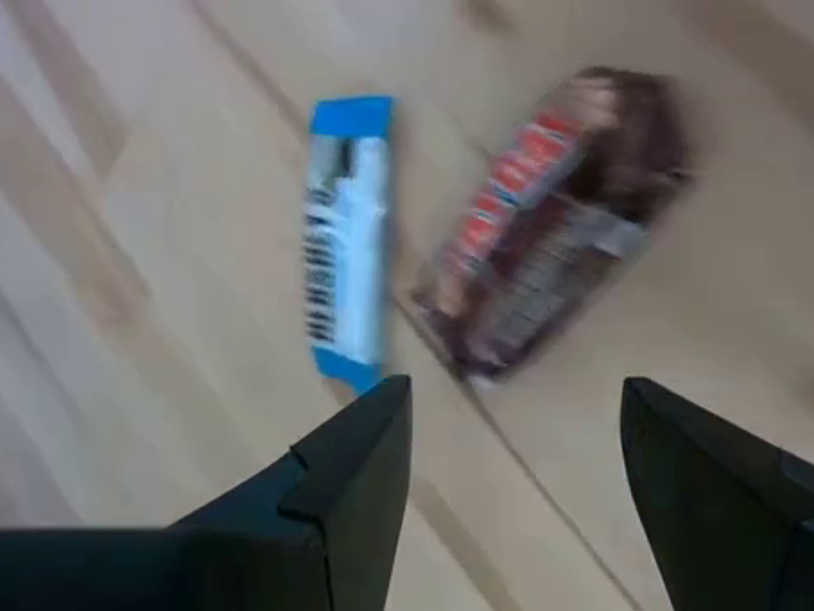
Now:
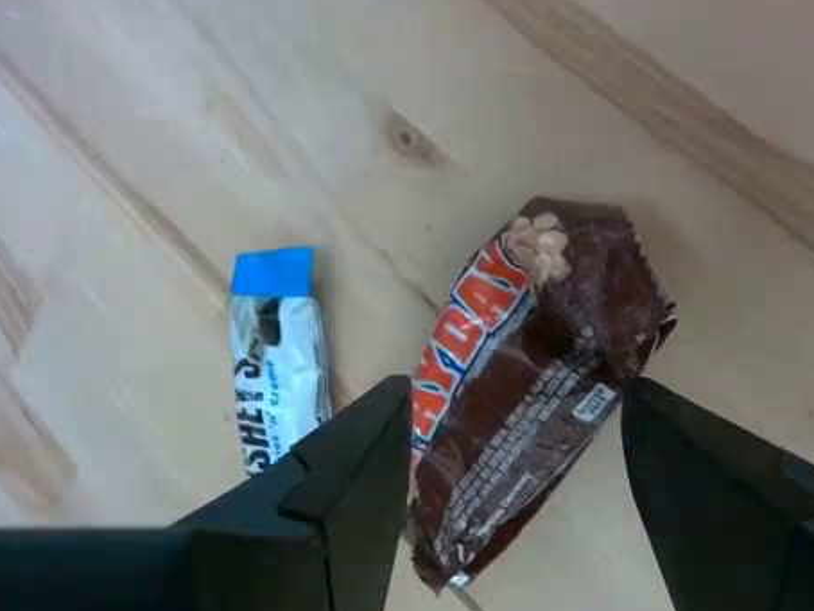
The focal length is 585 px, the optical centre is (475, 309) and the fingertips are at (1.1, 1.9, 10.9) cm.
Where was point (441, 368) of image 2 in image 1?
[498, 201]
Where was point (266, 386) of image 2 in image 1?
[337, 213]
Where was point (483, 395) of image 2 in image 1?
[530, 225]
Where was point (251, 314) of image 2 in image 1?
[330, 151]
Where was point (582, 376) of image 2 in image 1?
[614, 215]
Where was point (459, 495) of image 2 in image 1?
[497, 306]
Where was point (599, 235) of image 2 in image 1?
[647, 99]
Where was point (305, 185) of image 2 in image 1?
[388, 43]
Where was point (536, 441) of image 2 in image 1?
[568, 266]
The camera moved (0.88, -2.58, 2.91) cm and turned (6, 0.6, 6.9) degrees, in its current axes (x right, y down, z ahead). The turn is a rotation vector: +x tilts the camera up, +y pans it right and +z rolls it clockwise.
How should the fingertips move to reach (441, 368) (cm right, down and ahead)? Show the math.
Match in image 1: (498, 201)
Lens distortion: small
Without the rotation = (498, 201) rotated by (-6, -0.6, -6.9) degrees = (482, 262)
Shift in y = 262 - 368 = -106 px
Pixels from centre = 262 - 309 = -47 px
Depth = (focal length × move down - pixels from centre × move ahead) / shift = (585 × (-2.58) - (-47) × 2.91) / (-106) = (-1509.3 - (-136.77)) / (-106) = -1372.53 / (-106) = 12.9 cm
Right of the camera = (x - centre x) × depth / focal length = (441 - 475) × 12.9 / 585 = -0.7 cm
Down from the camera = (y - centre y) × depth / focal length = (368 - 309) × 12.9 / 585 = 1.3 cm
Offset = (right, down, depth) - fingertips = (-0.7, 1.3, 12.9) - (1.1, 1.9, 10.9) = (-1.8, -0.6, 2.0) cm
Would closing now pinch that exact spot? no
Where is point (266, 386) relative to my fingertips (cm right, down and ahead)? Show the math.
Match in image 1: (337, 213)
Lens distortion: small
Without the rotation = (337, 213) rotated by (-6, -0.6, -6.9) degrees = (325, 292)
Shift in y = 292 - 386 = -94 px
Pixels from centre = 292 - 309 = -17 px
Depth = (focal length × move down - pixels from centre × move ahead) / shift = (585 × (-2.58) - (-17) × 2.91) / (-94) = (-1509.3 - (-49.47)) / (-94) = -1459.83 / (-94) = 15.5 cm
Right of the camera = (x - centre x) × depth / focal length = (266 - 475) × 15.5 / 585 = -5.5 cm
Down from the camera = (y - centre y) × depth / focal length = (386 - 309) × 15.5 / 585 = 2.0 cm
Offset = (right, down, depth) - fingertips = (-5.5, 2.0, 15.5) - (1.1, 1.9, 10.9) = (-6.6, 0.1, 4.6) cm
Would closing now pinch that exact spot? no
